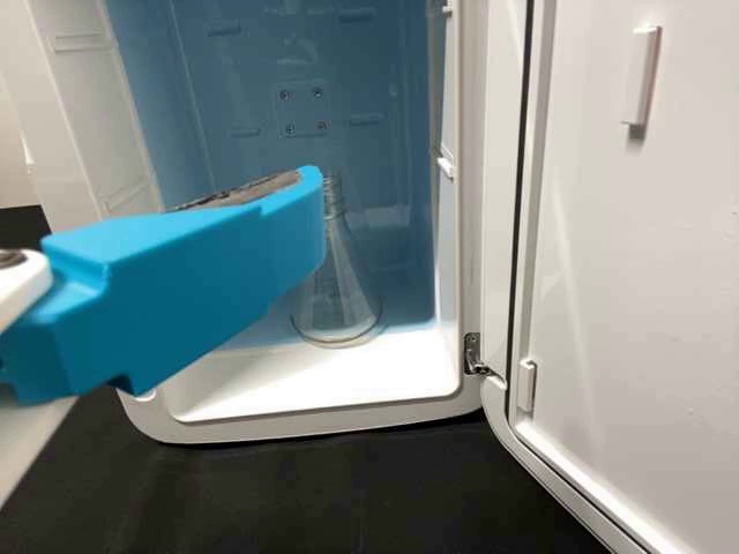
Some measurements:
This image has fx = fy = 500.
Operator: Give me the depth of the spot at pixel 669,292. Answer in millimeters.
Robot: Approx. 208 millimeters.
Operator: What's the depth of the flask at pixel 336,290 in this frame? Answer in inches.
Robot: Approx. 16.8 inches.
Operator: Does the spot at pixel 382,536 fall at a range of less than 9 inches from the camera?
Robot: No.
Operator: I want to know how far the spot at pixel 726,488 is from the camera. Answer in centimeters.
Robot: Approx. 20.7 centimeters.
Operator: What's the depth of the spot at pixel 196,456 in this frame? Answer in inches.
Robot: Approx. 14.9 inches.
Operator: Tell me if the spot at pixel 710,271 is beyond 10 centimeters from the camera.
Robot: Yes.
